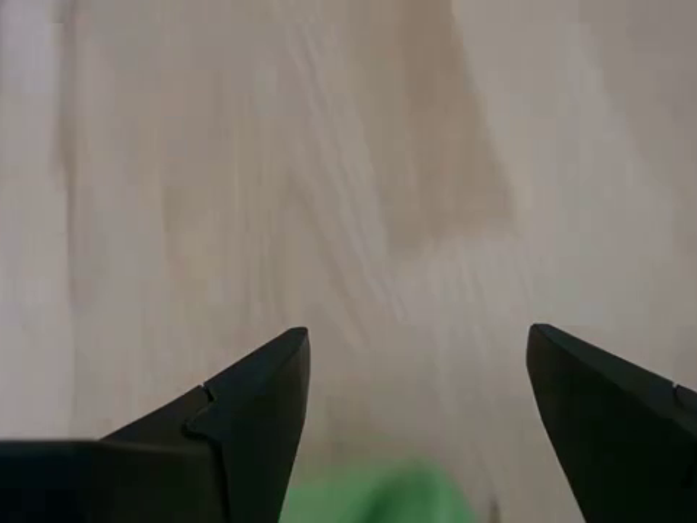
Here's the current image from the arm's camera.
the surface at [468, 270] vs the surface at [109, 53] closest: The surface at [468, 270].
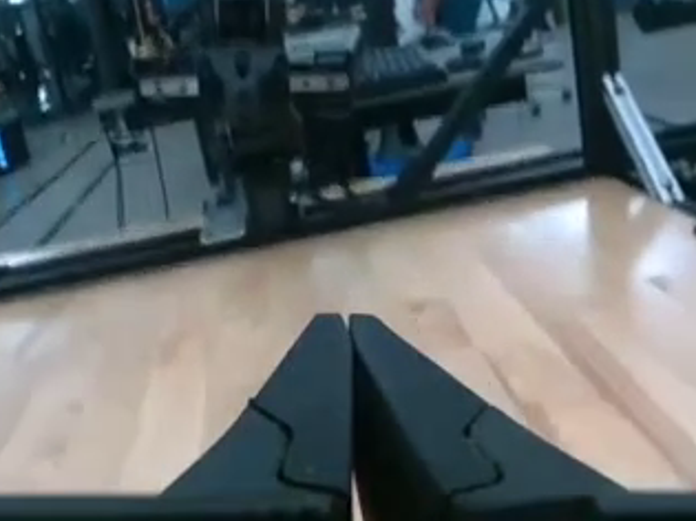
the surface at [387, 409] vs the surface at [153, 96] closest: The surface at [387, 409].
